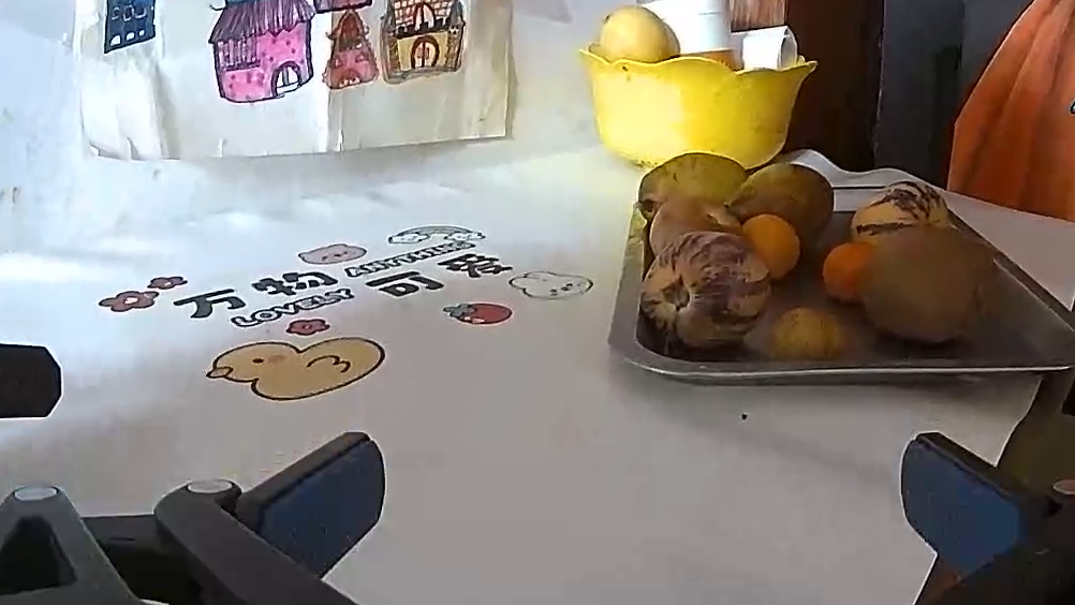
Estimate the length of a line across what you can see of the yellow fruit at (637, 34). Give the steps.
Real size ≈ 6.1 cm
Edge pixels: (599, 34), (674, 34)
Size in pixels = 674 − 599 = 75 px
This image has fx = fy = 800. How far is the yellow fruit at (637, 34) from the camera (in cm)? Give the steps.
Depth = focal length × real size ÷ size in pixels = 800 × 6.1 ÷ 75 = 65.1 cm
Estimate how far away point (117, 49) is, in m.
0.417
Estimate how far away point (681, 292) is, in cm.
32.3
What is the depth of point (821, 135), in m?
0.875
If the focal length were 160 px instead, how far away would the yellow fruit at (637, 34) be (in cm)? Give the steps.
Depth = focal length × real size ÷ size in pixels = 160 × 6.1 ÷ 75 = 13.0 cm
